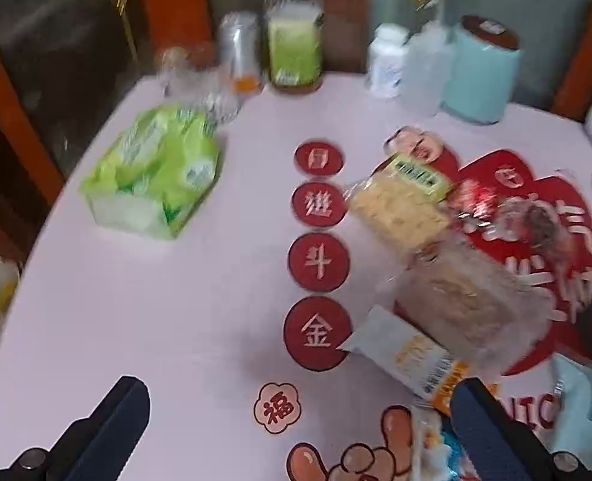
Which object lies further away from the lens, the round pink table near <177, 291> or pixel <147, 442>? The round pink table near <177, 291> is the more distant one.
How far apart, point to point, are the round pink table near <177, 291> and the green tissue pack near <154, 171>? Close to 12.1 centimeters.
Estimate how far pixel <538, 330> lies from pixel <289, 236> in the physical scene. I'd say 23.4 centimeters.
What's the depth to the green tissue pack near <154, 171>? It's 33.9 centimeters away.
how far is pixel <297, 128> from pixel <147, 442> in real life Estimated: 37.2 centimeters.
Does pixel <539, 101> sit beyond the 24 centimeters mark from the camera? Yes
